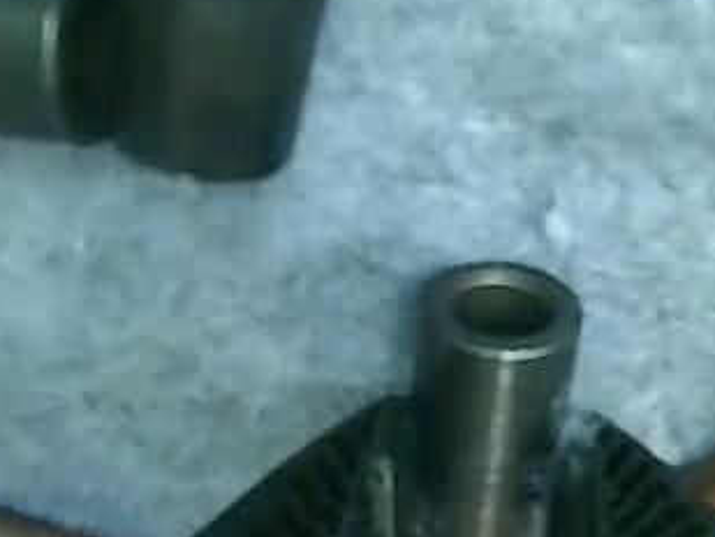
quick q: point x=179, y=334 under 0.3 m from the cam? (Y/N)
Y
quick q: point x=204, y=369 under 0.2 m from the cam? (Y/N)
Y
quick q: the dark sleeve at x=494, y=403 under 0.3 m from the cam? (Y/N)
Y
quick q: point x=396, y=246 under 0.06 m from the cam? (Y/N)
N
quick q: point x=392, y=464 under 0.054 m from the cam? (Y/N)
N
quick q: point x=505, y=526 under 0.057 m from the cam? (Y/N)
N
